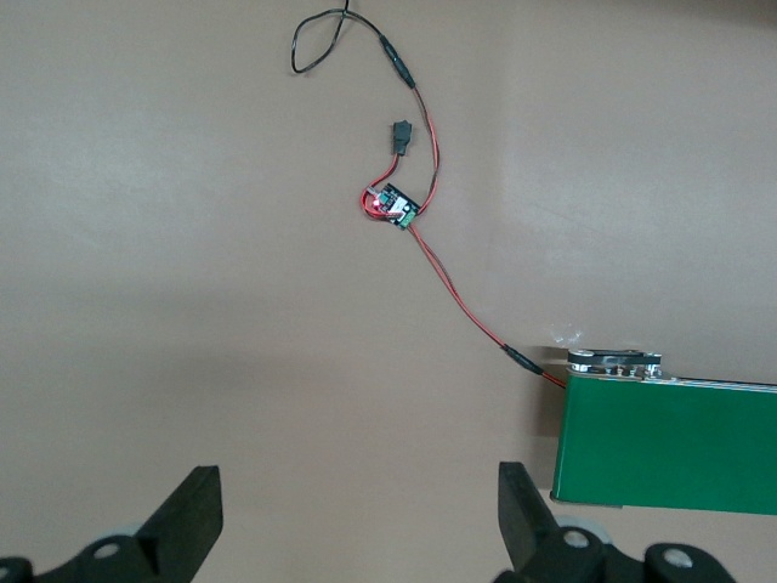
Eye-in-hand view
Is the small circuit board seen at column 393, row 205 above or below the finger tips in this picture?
In the picture, the small circuit board seen at column 393, row 205 is above the finger tips.
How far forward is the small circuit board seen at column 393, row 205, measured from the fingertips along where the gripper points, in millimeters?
405 mm more.
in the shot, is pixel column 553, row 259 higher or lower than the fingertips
Pixel column 553, row 259 is higher in the shot.
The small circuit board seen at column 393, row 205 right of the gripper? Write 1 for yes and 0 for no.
1
